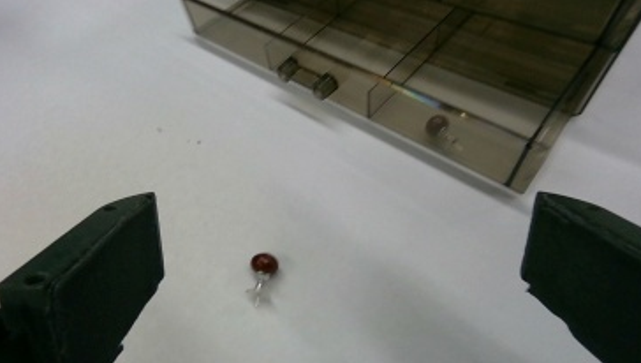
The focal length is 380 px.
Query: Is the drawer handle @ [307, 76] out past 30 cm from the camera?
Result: no
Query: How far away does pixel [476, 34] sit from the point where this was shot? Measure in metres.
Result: 0.20 m
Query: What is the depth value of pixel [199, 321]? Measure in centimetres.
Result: 15 cm
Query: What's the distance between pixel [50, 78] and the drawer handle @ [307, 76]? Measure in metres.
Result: 0.19 m
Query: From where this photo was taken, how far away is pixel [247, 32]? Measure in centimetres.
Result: 22 cm
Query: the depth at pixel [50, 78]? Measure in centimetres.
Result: 26 cm
